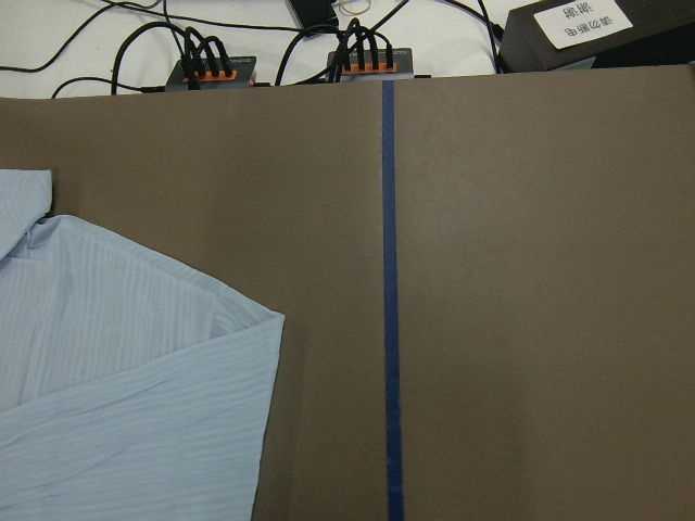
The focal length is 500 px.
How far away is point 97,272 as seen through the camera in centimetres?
39.0

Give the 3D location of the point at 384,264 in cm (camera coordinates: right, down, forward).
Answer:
(2.7, 0.4, 37.3)

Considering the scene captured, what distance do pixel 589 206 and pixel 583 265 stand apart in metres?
0.048

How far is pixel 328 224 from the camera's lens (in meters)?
0.389

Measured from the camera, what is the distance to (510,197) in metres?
0.384

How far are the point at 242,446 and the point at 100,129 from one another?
0.298m

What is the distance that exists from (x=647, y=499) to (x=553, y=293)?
0.138 m

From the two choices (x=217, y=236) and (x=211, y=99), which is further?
(x=211, y=99)

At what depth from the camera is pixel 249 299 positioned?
1.221 feet

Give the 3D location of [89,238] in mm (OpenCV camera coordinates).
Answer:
(-207, -16, 401)

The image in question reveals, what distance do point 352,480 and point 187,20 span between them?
56.4 cm

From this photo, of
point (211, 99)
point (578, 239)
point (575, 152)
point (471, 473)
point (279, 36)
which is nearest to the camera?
point (471, 473)

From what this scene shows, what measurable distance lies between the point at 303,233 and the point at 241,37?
0.340 metres

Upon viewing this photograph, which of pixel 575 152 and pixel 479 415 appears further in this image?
pixel 575 152

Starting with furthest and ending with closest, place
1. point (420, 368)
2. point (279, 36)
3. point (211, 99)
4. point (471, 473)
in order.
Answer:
point (279, 36)
point (211, 99)
point (420, 368)
point (471, 473)

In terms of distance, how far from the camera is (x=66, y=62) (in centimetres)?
61.2

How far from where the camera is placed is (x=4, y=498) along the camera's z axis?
332 mm

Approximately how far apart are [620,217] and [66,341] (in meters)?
0.420

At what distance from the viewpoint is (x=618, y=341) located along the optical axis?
33.9cm

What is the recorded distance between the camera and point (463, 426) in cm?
32.8

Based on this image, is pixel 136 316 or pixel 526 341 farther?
pixel 136 316

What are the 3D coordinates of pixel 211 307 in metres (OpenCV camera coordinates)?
(-0.102, 0.036, 0.371)

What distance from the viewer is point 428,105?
1.375 ft
